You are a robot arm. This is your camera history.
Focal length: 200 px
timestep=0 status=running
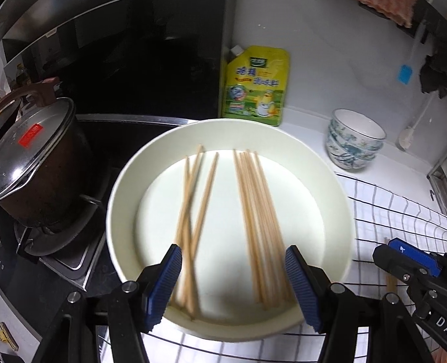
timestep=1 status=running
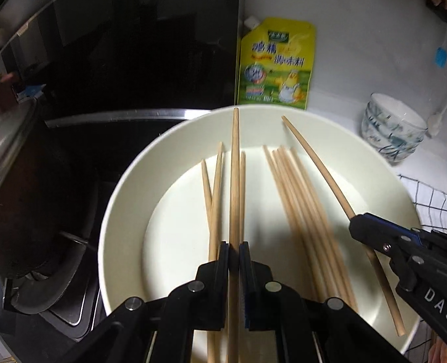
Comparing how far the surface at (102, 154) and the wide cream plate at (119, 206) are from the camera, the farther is the surface at (102, 154).
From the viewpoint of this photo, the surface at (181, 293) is 0.071 m away.
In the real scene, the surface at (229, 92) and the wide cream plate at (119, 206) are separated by 0.236 m, point to point.
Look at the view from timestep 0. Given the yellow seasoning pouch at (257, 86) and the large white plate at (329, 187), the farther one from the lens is the yellow seasoning pouch.
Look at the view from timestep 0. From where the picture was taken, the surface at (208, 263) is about 0.222 m away.
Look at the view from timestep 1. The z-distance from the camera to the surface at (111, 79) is 0.290 m.
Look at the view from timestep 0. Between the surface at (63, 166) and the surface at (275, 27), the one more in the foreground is the surface at (63, 166).
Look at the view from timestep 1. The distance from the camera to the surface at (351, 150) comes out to 0.201 m.
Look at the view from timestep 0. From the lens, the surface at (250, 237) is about 0.242 m away.
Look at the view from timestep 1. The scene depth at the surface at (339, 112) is 0.342 m.
